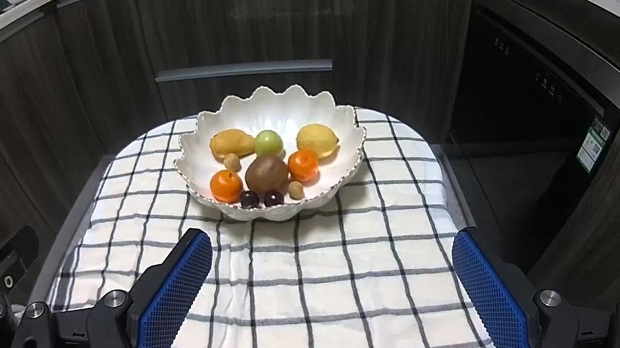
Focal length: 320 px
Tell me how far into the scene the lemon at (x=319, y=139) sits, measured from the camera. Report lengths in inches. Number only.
19.2
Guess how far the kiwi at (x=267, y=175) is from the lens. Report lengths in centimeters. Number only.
43.4
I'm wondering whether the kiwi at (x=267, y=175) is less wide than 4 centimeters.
No.
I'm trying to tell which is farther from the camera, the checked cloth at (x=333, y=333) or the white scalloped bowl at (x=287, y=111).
white scalloped bowl
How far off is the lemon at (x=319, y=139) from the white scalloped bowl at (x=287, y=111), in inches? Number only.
4.9
